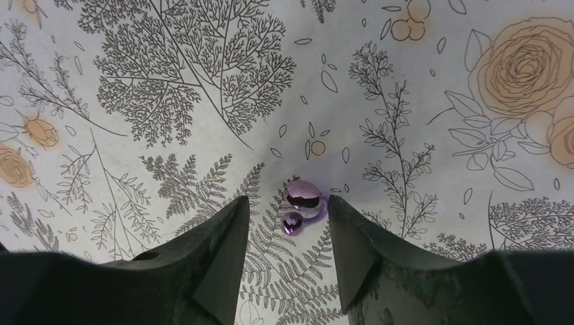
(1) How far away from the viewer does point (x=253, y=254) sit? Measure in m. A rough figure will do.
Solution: Approx. 0.18 meters
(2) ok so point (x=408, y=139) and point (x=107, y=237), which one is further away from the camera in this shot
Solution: Point (x=107, y=237)
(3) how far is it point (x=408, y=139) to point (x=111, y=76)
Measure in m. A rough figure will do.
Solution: Approx. 0.15 meters
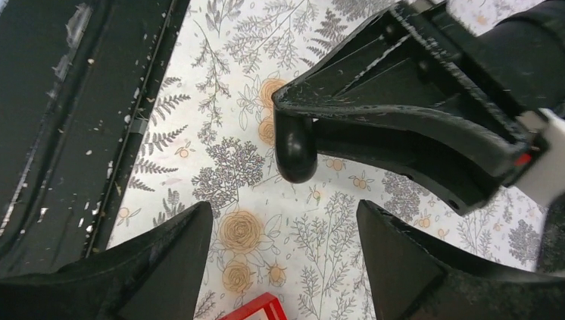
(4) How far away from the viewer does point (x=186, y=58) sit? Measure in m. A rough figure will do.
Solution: Approx. 0.33 meters
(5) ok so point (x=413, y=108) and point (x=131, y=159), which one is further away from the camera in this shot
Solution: Point (x=131, y=159)
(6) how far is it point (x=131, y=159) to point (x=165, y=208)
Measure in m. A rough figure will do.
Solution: Approx. 0.05 meters
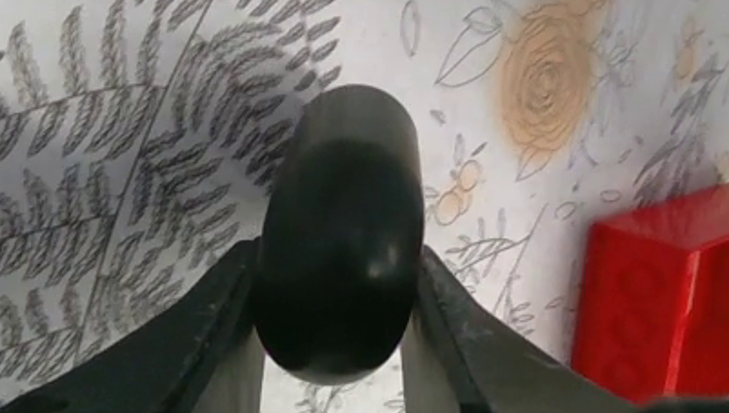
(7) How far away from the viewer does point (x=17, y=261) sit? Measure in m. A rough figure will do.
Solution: Approx. 0.13 meters
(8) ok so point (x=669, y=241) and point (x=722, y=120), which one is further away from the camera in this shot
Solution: Point (x=722, y=120)
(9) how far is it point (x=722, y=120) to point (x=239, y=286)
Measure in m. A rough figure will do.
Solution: Approx. 0.24 meters
